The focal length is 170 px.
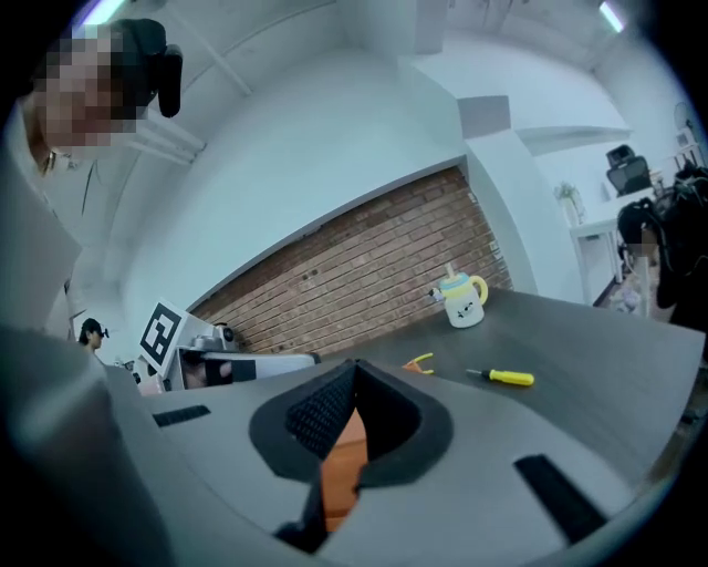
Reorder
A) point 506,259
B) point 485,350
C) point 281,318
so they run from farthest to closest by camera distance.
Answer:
point 281,318 → point 506,259 → point 485,350

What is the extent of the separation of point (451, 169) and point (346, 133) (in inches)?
25.76

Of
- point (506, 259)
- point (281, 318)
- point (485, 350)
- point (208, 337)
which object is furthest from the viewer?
point (281, 318)

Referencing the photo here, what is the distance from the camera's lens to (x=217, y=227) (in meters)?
0.947

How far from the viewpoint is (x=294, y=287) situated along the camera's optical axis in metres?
1.003

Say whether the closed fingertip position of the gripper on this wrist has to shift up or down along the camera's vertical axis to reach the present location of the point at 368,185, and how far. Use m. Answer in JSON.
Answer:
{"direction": "up", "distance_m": 0.533}

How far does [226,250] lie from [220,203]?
0.369 m

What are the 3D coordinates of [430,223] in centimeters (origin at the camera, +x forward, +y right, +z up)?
(85.4, 41.4, 31.9)

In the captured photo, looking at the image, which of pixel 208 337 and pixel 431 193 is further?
pixel 431 193

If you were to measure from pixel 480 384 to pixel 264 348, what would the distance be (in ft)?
4.094

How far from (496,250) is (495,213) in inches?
8.57

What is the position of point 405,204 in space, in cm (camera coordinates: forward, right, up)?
(87.3, 27.7, 43.0)

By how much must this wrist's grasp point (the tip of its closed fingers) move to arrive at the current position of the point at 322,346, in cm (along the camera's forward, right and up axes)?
(88.0, -20.2, -35.2)

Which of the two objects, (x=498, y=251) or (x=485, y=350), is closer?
(x=485, y=350)

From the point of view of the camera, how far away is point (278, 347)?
1.045m

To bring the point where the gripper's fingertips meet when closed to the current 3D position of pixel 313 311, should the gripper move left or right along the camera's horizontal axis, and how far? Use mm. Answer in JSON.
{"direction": "left", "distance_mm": 251}

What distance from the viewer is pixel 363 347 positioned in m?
0.726

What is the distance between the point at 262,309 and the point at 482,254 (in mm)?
1425

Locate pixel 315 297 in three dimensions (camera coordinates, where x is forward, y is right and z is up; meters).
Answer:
(0.981, -0.241, -0.099)

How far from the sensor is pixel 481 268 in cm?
81.3

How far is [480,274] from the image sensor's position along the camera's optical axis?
815 millimetres

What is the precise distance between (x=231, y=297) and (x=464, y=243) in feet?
5.285

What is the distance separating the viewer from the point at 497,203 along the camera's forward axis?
65.6 cm

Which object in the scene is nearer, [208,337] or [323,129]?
[208,337]

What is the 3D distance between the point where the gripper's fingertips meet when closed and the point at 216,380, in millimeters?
125

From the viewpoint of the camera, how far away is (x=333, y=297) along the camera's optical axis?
0.962m

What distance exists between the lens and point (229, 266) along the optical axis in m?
0.937
